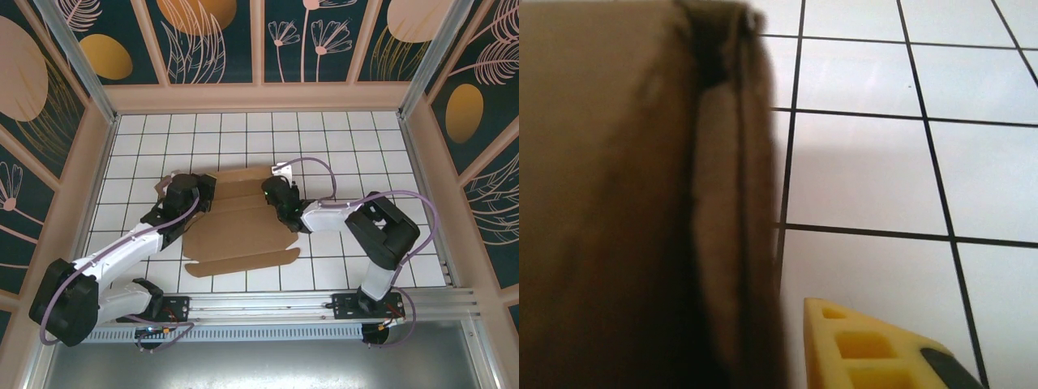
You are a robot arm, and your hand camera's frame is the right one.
For the tiles at (884, 178), the width is 95 mm.
